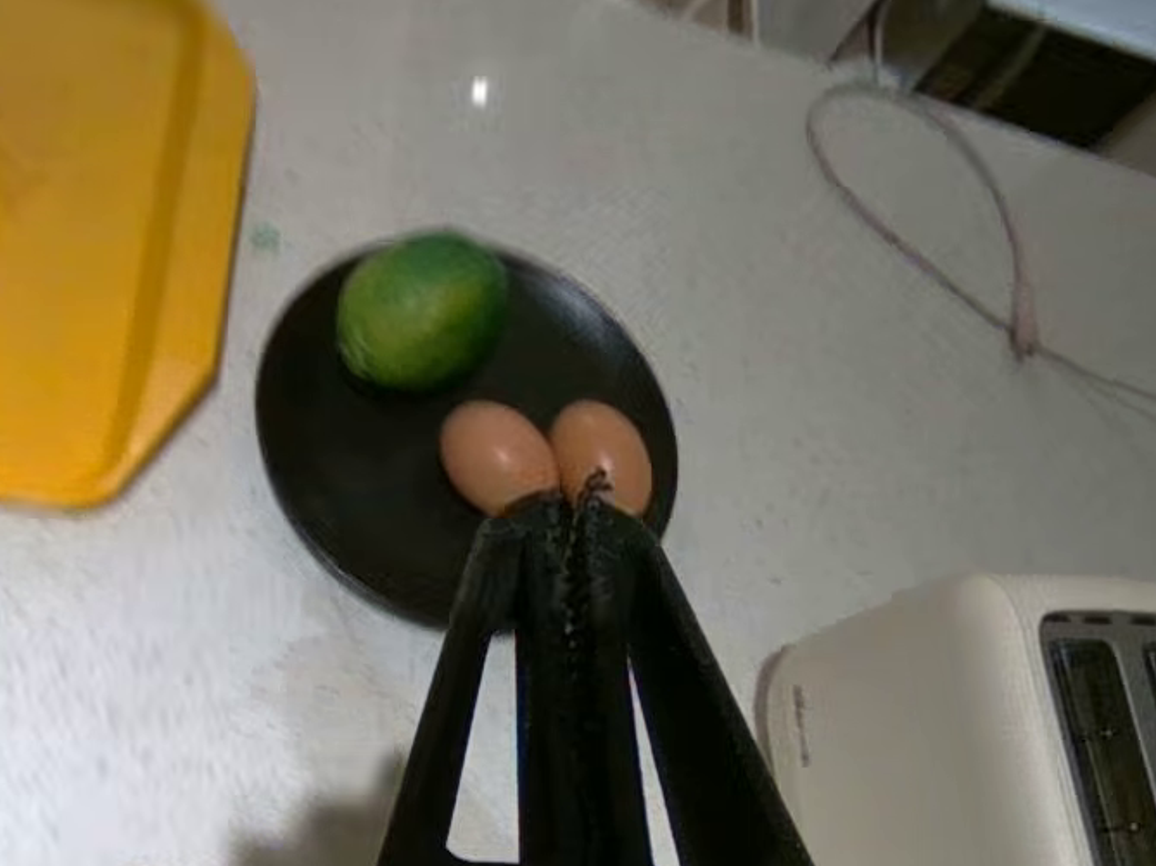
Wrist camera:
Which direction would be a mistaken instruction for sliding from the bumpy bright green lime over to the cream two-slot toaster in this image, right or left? left
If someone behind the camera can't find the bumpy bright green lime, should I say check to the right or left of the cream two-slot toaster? left
